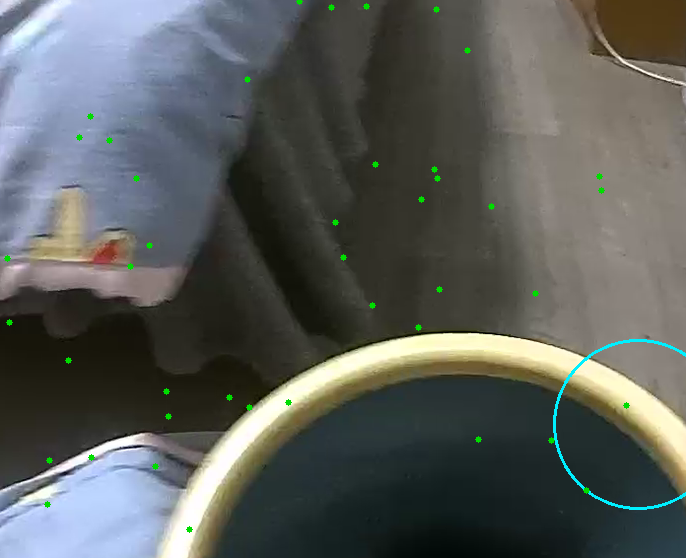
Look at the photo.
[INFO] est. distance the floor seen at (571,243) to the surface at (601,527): 19 in.
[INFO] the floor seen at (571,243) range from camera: 29 in.
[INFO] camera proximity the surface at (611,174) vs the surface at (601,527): The surface at (601,527).
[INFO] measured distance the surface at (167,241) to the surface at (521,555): 12 in.
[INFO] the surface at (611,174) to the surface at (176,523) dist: 31 in.
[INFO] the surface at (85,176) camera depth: 11 in.
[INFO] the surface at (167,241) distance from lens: 11 in.
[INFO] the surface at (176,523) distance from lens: 10 in.
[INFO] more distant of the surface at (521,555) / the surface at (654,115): The surface at (654,115).
